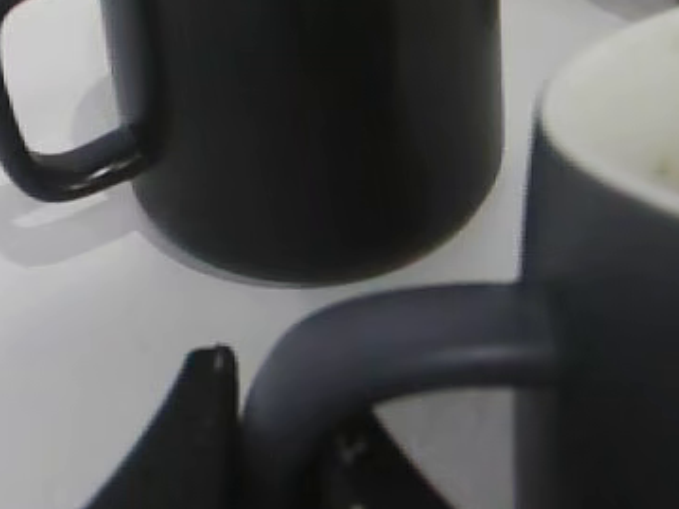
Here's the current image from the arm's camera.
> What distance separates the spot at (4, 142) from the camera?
18 centimeters
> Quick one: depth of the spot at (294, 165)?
18 centimeters
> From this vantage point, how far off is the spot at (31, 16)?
31 centimeters
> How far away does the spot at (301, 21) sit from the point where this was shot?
16 centimeters
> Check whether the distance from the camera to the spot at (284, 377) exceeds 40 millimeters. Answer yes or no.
yes
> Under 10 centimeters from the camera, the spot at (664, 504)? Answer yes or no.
yes
